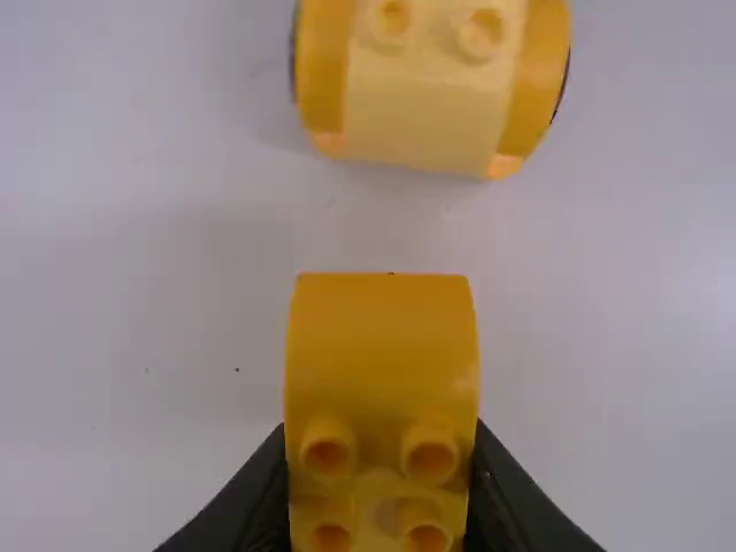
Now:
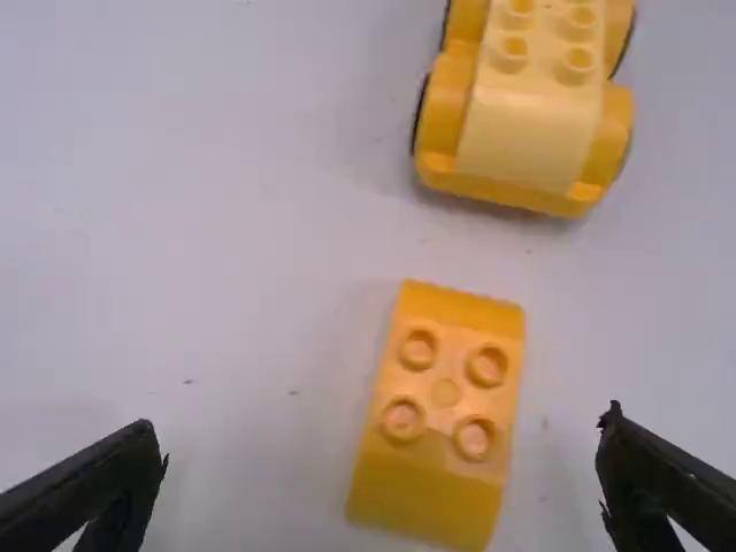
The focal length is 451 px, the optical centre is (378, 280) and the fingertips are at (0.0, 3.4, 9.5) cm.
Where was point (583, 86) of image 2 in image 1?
[489, 64]
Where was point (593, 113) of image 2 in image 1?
[505, 87]
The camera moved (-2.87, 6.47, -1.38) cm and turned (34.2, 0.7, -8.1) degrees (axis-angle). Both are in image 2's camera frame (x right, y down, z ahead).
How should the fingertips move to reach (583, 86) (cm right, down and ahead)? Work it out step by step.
In image 1: (489, 64)
Lens distortion: small
Without the rotation = (489, 64) rotated by (-34.2, -0.7, 8.1) degrees = (483, 363)
Parallax in y = 363 − 86 = 277 px
Pixels from centre = 363 − 280 = 83 px
Depth = (focal length × move down − pixels from centre × move ahead) ÷ parallax = (451 × 6.47 − 83 × (-1.38)) ÷ 277 = (2917.97 − (-114.54)) ÷ 277 = 3032.51 ÷ 277 = 10.9 cm
Right of the camera = (x − centre x) × depth ÷ focal length = (583 − 378) × 10.9 ÷ 451 = 5.0 cm
Down from the camera = (y − centre y) × depth ÷ focal length = (86 − 280) × 10.9 ÷ 451 = -4.7 cm
Offset = (right, down, depth) − fingertips = (5.0, -4.7, 10.9) − (0.0, 3.4, 9.5) = (5.0, -8.1, 1.4) cm
Between the fingers? no
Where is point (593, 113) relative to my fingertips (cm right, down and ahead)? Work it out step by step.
In image 1: (505, 87)
Lens distortion: small
Without the rotation = (505, 87) rotated by (-34.2, -0.7, 8.1) degrees = (498, 386)
Parallax in y = 386 − 113 = 273 px
Pixels from centre = 386 − 280 = 106 px
Depth = (focal length × move down − pixels from centre × move ahead) ÷ parallax = (451 × 6.47 − 106 × (-1.38)) ÷ 273 = (2917.97 − (-146.28)) ÷ 273 = 3064.25 ÷ 273 = 11.2 cm
Right of the camera = (x − centre x) × depth ÷ focal length = (593 − 378) × 11.2 ÷ 451 = 5.3 cm
Down from the camera = (y − centre y) × depth ÷ focal length = (113 − 280) × 11.2 ÷ 451 = -4.1 cm
Offset = (right, down, depth) − fingertips = (5.3, -4.1, 11.2) − (0.0, 3.4, 9.5) = (5.3, -7.5, 1.7) cm
Between the fingers? no
